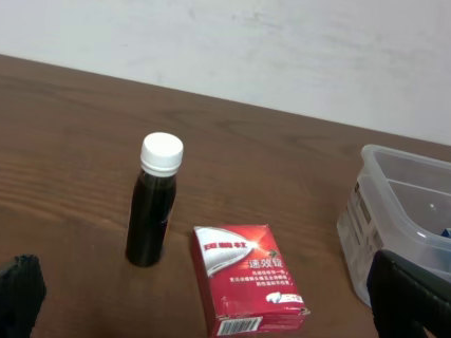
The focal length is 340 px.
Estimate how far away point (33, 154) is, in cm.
38.2
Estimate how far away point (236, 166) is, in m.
0.445
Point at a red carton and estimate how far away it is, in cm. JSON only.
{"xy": [252, 301], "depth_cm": 24.4}
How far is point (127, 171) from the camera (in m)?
0.392
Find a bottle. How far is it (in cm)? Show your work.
Position in the image: (154, 194)
Endpoints: (133, 196), (173, 203)
Size in pixels = √((173 - 133)² + (203 - 196)²) = 41 px
True size ≈ 3.0 cm
Depth = focal length × true size / size in pixels = 340 × 3.0 / 41 = 24.9 cm
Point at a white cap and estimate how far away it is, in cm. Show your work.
Position in the image: (164, 147)
Endpoints: (157, 175), (165, 133)
Size in pixels = √((165 - 157)² + (175 - 133)²) = 43 px
True size ≈ 3.0 cm
Depth = focal length × true size / size in pixels = 340 × 3.0 / 43 = 23.7 cm
